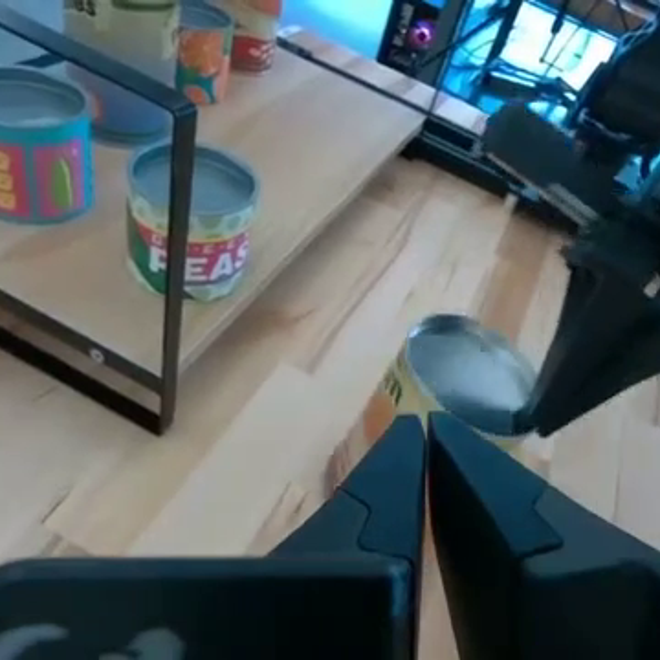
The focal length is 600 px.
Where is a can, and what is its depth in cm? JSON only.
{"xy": [19, 109], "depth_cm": 30.0}
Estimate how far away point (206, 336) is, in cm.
30.3
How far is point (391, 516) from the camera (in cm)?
6.7
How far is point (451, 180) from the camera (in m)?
0.592
